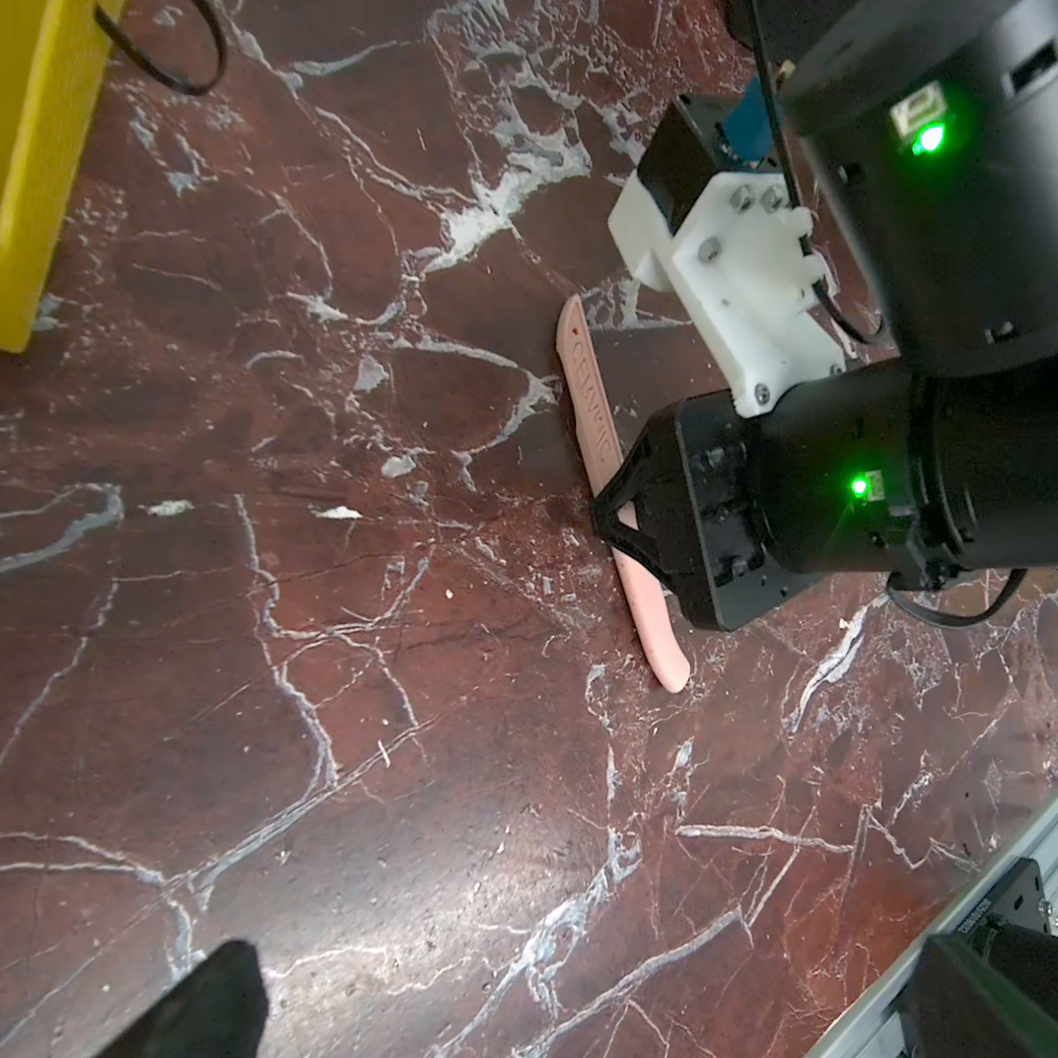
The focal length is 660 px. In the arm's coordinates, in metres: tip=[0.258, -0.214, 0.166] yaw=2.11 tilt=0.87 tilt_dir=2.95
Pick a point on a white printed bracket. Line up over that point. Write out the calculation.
White printed bracket: pixel (738, 257)
Going straight down, the gripper lands at: (295, 811)
Offset right in the picture ≈ 0.093 m
Offset up in the picture ≈ 0.160 m
Picture right, in the arm's axes = (cos(yaw), sin(yaw)) = (cos(2.11), sin(2.11)) = (-0.513, 0.858)
Picture up, in the arm's axes = (-sin(yaw), cos(yaw)) = (-0.858, -0.513)
Move = offset right × picture right + offset up × picture up = 0.093 × (-0.513, 0.858) + 0.160 × (-0.858, -0.513) = (-0.185, -0.002) m
New position = tip + move = (0.258, -0.214) + (-0.185, -0.002) = (0.073, -0.216) m
Length of the move = √((-0.185)² + (-0.002)²) = 0.185 m
Lined up before moving (within 0.02 m)? 0.185 ≥ 0.02, so no
